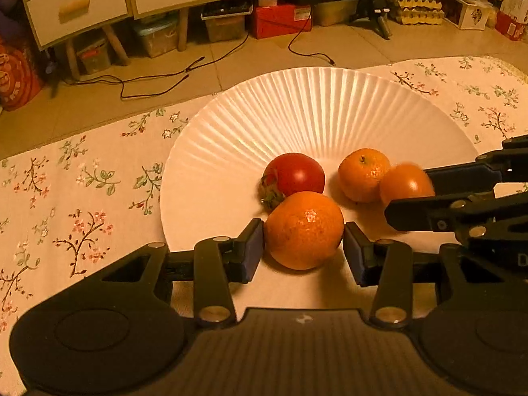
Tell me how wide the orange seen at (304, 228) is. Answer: 0.04 meters
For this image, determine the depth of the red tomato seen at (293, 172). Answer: 0.18 meters
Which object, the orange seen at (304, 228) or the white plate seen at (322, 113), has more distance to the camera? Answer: the white plate
